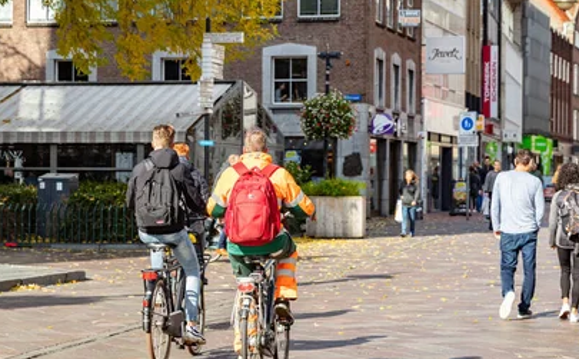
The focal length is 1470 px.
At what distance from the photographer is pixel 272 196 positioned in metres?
9.55

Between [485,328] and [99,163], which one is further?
[99,163]

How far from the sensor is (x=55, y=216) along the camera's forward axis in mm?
25361

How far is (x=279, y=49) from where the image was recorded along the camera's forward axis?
1691 inches

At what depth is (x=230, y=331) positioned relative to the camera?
13.3m

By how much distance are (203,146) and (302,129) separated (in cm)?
1209

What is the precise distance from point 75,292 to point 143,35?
26.0 meters

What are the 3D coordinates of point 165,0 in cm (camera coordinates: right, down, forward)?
(-234, -337, 2749)

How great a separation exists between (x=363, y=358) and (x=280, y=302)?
1.61m

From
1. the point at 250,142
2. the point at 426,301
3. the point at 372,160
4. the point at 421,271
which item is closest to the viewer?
the point at 250,142

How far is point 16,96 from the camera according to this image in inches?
1357

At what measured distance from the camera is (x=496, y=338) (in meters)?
12.8

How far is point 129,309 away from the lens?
15134mm

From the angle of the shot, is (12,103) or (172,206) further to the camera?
(12,103)

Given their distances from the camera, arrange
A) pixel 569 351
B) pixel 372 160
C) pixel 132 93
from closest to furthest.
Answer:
pixel 569 351
pixel 132 93
pixel 372 160

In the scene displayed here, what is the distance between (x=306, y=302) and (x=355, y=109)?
2649 centimetres

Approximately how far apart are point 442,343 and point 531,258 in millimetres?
2705

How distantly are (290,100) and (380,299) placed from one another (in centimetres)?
2675

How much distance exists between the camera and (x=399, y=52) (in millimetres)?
47763

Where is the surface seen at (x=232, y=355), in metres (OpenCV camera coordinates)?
(-0.45, 1.37, 11.46)

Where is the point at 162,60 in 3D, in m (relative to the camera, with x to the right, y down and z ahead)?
(-3.79, -3.53, 43.48)

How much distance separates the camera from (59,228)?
25353 millimetres

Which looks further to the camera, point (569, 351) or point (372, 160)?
point (372, 160)
